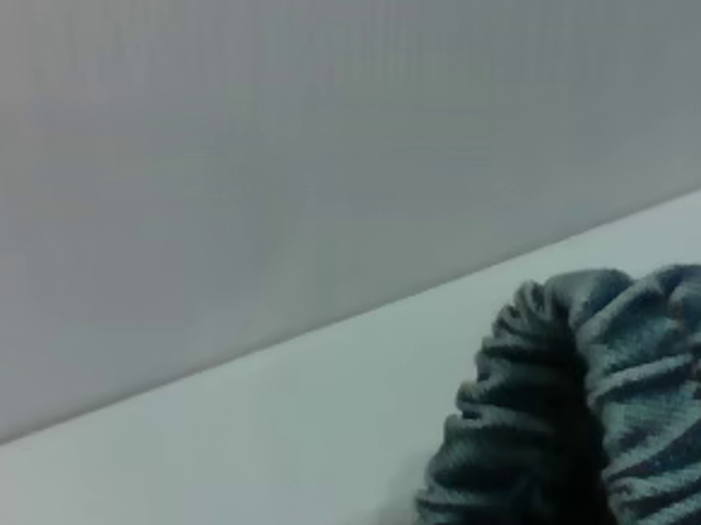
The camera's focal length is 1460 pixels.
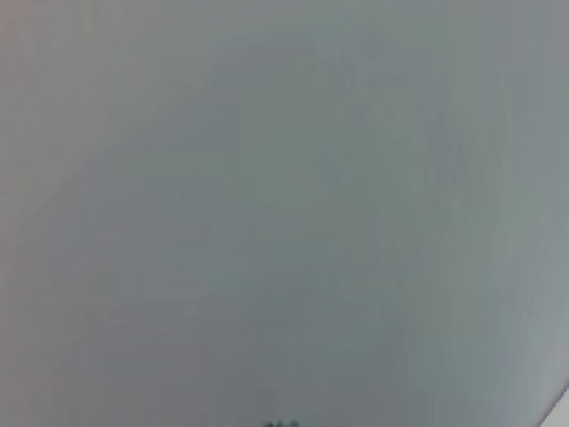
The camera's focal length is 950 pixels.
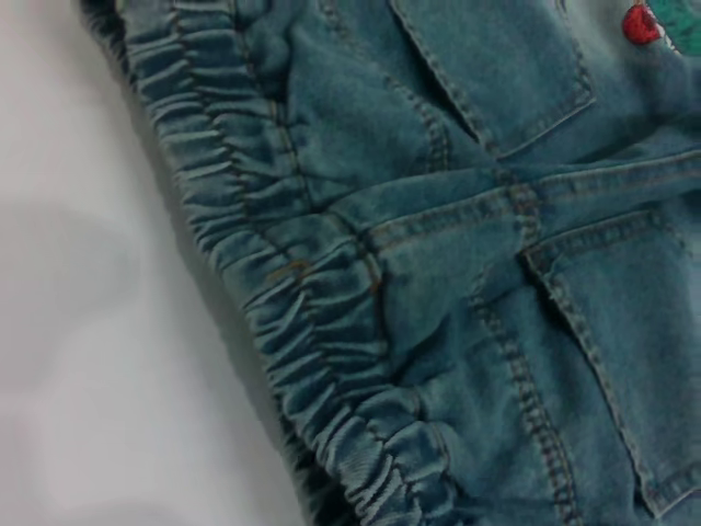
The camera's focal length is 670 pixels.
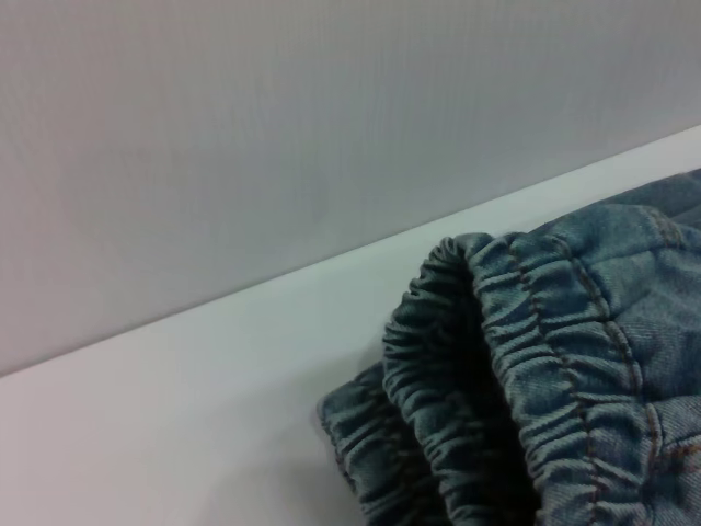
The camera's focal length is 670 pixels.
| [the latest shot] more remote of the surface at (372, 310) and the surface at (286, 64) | surface at (372, 310) |
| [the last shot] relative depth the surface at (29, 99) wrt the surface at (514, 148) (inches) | -4.4 |
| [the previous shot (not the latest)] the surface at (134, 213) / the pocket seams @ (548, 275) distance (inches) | 7.3 |
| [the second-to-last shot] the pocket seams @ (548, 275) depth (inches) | 12.1 |
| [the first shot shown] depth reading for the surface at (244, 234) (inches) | 12.0 |
